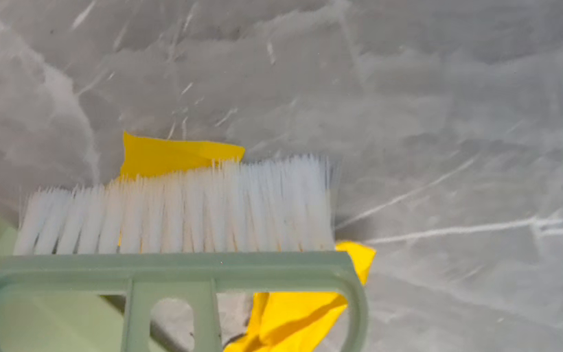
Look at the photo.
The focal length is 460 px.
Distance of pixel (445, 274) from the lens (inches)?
6.9

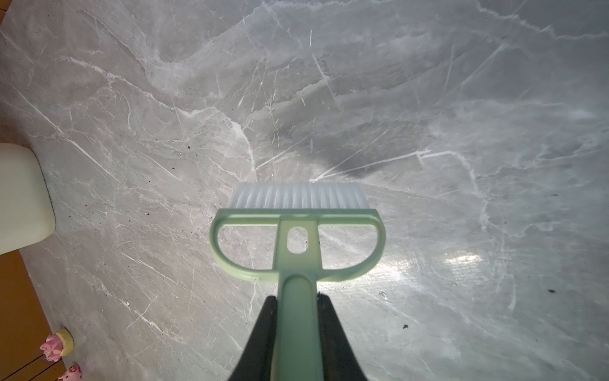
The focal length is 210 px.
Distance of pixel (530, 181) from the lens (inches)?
5.6

